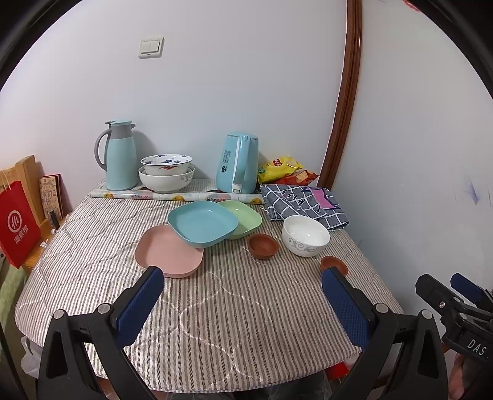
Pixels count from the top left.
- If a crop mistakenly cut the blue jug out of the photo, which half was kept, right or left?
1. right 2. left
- 1.
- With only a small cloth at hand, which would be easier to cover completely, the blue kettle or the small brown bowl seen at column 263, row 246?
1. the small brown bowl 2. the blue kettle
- 1.
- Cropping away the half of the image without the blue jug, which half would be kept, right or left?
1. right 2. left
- 2.
